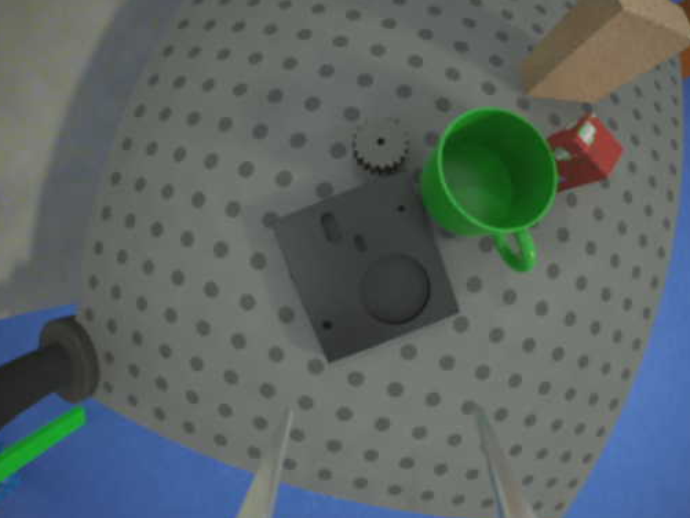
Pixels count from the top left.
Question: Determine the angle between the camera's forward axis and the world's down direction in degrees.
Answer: 3

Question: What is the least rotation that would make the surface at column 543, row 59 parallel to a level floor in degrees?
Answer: 90

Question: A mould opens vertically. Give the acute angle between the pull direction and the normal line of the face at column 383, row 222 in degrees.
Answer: 0

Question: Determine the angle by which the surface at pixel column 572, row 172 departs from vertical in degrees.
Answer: 0

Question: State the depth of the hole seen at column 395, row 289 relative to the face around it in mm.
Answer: 10

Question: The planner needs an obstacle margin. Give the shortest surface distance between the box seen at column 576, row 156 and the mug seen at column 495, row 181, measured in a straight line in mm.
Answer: 7

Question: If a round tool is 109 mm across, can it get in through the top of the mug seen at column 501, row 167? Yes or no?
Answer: No.

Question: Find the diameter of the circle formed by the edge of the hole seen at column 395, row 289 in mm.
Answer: 52

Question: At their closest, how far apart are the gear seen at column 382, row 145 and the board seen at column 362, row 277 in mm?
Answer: 4

